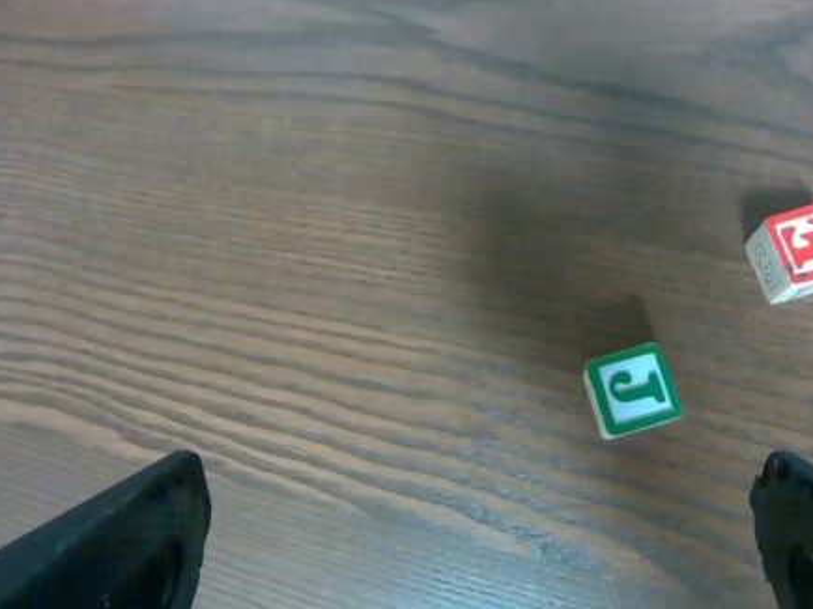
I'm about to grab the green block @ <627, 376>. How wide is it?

The green block @ <627, 376>: about 0.032 meters.

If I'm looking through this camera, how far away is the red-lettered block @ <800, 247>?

The red-lettered block @ <800, 247> sits about 0.241 meters away.

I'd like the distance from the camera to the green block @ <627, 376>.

0.235 meters.

